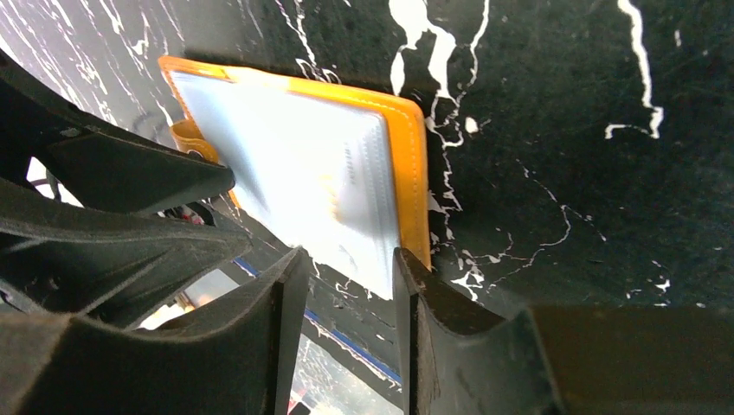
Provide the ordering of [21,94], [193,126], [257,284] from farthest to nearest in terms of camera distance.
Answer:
[193,126]
[21,94]
[257,284]

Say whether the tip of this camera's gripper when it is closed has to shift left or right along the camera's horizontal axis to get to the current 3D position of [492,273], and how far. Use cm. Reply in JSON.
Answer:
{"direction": "right", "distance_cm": 5.4}

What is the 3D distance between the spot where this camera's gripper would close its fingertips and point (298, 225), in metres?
0.060

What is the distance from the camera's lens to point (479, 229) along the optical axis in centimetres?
12.9

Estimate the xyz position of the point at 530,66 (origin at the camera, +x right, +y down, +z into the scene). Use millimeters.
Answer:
(38, -34, 88)

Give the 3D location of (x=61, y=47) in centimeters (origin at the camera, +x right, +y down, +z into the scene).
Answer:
(-26.2, -14.0, 31.7)

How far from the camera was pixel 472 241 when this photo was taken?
136mm

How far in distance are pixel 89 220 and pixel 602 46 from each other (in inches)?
6.62

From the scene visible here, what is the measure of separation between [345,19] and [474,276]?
102mm

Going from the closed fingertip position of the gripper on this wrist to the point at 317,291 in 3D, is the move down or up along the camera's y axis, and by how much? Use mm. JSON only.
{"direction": "down", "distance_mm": 41}

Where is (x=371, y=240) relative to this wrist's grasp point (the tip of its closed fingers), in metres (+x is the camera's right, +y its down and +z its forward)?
(0.010, -0.005, 0.011)

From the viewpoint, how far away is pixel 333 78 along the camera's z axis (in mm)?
131

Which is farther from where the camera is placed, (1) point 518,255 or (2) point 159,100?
(2) point 159,100

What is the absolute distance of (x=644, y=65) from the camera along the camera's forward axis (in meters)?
0.074

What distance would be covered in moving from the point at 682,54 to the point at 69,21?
13.85 inches

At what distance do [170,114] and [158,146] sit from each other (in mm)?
62

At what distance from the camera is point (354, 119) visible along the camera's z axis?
0.407ft

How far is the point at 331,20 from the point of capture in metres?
0.117

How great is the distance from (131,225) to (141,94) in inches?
6.04

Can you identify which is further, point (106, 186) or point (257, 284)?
point (106, 186)

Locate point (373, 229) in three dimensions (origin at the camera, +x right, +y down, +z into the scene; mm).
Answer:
(2, 7, 154)

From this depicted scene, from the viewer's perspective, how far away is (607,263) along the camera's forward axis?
0.105 meters

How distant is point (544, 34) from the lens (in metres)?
0.082

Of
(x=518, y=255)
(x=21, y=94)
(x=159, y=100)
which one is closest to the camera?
(x=518, y=255)

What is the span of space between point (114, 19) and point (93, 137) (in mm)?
89

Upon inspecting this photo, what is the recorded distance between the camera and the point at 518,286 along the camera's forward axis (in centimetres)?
13.4

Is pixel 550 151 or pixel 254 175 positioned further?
pixel 254 175
